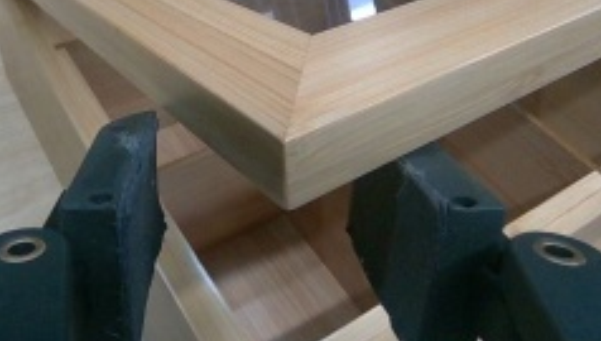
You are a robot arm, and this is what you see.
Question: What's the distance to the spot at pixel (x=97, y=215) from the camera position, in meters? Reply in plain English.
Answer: Looking through the camera, the spot at pixel (x=97, y=215) is about 0.070 meters away.

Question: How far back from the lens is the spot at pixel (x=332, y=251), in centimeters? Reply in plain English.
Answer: The camera is separated from the spot at pixel (x=332, y=251) by 23.5 centimeters.

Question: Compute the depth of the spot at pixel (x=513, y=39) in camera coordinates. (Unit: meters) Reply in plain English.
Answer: Measured from the camera, the spot at pixel (x=513, y=39) is 0.100 meters away.

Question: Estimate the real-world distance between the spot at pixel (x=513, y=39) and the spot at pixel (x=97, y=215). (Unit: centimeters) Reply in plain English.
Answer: The vector from the spot at pixel (x=513, y=39) to the spot at pixel (x=97, y=215) has a length of 7.6 centimeters.

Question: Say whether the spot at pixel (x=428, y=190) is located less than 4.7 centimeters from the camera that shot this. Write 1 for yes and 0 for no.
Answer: 0

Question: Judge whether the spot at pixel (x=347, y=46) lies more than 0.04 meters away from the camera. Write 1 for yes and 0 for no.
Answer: 1

